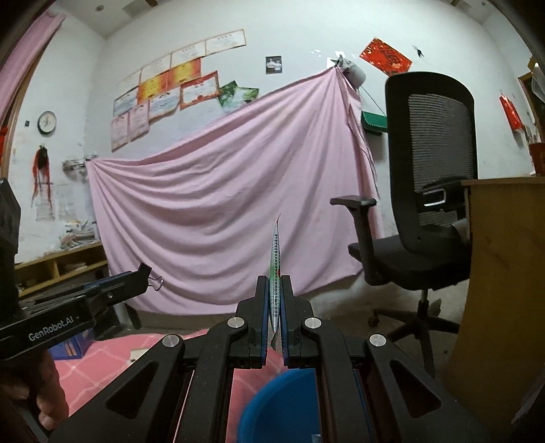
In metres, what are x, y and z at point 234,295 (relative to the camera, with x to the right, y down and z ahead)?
(-0.193, 0.367, 1.079)

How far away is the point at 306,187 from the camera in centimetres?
101.1

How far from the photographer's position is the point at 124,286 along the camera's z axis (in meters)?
0.118

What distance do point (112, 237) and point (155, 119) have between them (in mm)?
813

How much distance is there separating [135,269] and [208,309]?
532 millimetres

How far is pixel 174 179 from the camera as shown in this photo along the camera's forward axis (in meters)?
1.030

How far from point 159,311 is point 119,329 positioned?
60.2 centimetres

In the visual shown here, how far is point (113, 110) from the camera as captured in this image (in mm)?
1093

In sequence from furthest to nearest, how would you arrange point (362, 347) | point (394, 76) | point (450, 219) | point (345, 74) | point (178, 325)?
1. point (178, 325)
2. point (345, 74)
3. point (450, 219)
4. point (394, 76)
5. point (362, 347)

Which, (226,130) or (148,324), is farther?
(148,324)

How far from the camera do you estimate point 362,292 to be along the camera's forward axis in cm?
106.1

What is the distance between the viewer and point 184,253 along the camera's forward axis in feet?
3.553

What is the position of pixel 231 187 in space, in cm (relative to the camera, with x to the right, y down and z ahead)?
(-19.6, -19.8, 101.9)

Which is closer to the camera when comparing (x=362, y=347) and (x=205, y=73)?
(x=362, y=347)

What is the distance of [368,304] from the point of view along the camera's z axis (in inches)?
41.87

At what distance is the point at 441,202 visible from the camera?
38.4 centimetres

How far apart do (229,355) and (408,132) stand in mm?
516
